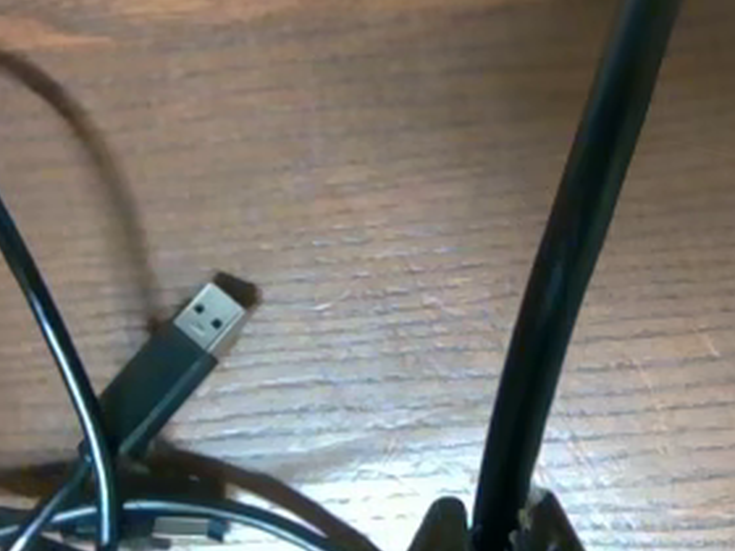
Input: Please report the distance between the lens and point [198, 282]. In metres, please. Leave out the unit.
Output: 0.202
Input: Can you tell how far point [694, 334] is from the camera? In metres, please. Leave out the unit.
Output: 0.181
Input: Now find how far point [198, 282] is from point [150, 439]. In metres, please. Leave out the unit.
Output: 0.038
